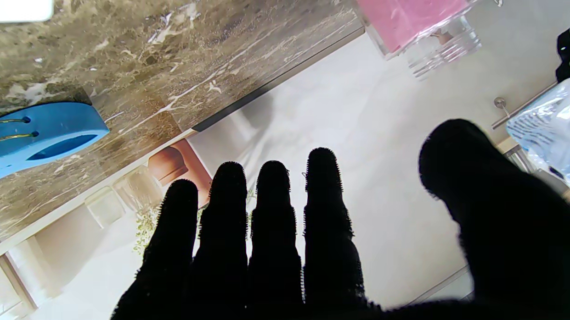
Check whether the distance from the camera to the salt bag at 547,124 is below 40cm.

yes

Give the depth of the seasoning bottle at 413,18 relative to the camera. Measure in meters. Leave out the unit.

0.179

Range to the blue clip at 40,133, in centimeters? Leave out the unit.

16.5

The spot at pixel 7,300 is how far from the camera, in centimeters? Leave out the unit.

49.4

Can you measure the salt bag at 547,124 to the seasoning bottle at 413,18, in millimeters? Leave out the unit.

121

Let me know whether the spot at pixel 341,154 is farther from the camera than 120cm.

no

